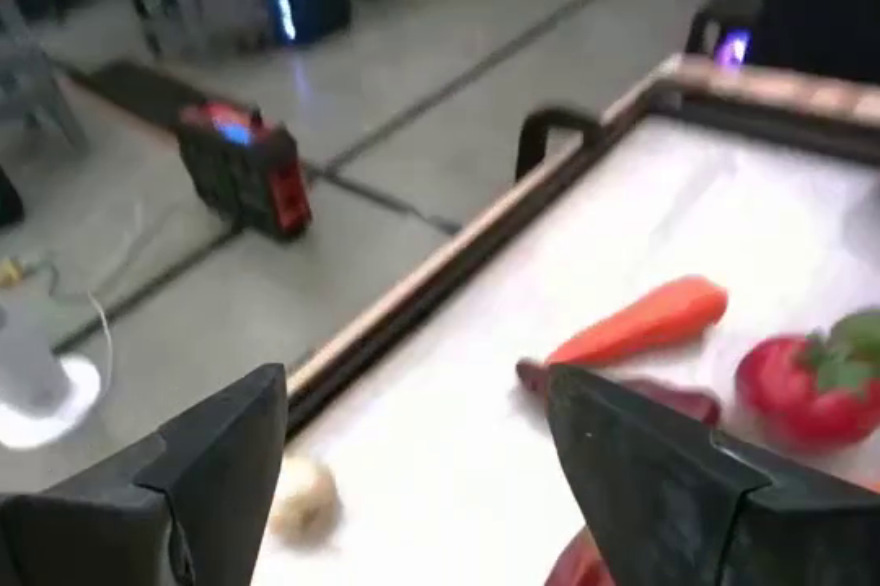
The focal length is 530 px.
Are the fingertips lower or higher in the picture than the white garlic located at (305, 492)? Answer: higher
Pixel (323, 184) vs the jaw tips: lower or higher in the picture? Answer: higher
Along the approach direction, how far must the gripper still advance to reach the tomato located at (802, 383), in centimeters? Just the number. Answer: 17.0
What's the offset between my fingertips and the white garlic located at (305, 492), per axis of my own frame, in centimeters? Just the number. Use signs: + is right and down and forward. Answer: (-4.6, +15.3, +14.9)
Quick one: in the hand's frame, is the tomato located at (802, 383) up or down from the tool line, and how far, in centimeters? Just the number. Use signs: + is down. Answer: +9.3
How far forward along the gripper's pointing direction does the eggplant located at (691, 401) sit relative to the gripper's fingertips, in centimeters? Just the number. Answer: 18.3
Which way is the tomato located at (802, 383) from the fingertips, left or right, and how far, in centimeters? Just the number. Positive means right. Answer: +23.9
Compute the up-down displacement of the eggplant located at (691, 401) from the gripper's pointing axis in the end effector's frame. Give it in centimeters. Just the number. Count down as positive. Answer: +11.3
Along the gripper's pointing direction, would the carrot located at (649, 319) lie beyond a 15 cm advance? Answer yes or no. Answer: yes
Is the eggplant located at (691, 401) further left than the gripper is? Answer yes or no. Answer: no
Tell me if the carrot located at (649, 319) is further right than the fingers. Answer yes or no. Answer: yes
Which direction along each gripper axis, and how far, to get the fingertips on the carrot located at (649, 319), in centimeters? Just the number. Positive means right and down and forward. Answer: (+19.3, +8.9, +25.5)
